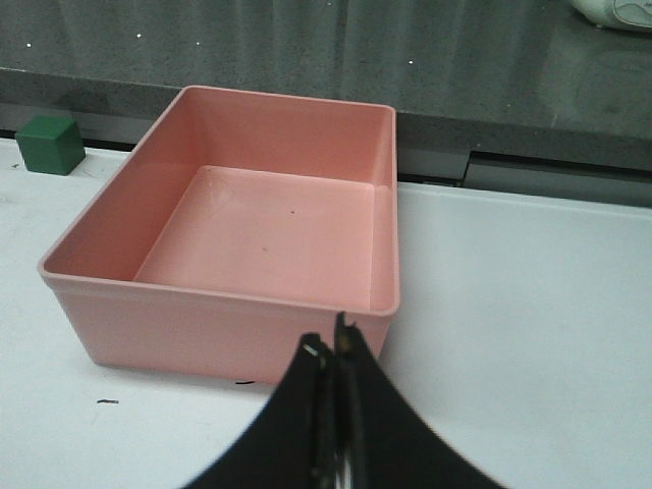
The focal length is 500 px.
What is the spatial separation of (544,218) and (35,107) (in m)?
0.630

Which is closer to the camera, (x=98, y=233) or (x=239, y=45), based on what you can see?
(x=98, y=233)

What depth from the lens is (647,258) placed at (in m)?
0.545

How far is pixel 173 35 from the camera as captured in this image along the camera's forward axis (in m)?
0.726

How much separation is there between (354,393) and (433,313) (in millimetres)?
391

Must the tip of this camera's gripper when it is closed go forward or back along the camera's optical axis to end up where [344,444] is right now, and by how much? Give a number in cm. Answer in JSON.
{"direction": "back", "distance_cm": 2.4}

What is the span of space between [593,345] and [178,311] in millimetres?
354

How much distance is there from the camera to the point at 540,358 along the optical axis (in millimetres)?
430

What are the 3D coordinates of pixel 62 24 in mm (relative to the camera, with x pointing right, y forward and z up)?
(-371, 722, 297)

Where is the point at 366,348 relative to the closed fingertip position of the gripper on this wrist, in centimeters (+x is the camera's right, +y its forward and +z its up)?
(0.6, -1.4, 0.8)

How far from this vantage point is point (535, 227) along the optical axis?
57.5 cm

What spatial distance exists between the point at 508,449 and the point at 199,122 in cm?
45.7

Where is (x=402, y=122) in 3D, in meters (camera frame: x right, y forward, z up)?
(0.094, 0.592, 0.130)

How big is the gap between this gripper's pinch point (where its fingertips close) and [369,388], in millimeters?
31

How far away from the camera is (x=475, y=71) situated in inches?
27.48

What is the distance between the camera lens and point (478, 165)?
0.621 m

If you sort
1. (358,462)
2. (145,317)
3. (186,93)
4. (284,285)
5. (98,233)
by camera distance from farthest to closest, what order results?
1. (186,93)
2. (284,285)
3. (98,233)
4. (145,317)
5. (358,462)

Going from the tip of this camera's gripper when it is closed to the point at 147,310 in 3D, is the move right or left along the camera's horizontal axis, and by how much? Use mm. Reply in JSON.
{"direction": "left", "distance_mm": 121}

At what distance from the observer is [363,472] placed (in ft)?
0.211

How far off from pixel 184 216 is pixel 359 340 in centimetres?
46.6

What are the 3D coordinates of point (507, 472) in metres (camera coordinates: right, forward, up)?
(0.128, 0.350, -0.165)

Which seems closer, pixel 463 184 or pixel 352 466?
pixel 352 466

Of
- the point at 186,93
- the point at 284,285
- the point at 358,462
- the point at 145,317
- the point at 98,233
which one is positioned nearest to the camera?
the point at 358,462

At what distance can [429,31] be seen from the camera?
83.1cm

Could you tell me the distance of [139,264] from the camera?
0.471 m

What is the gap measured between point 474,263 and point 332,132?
0.217 metres

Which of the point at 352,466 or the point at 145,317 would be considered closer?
the point at 352,466
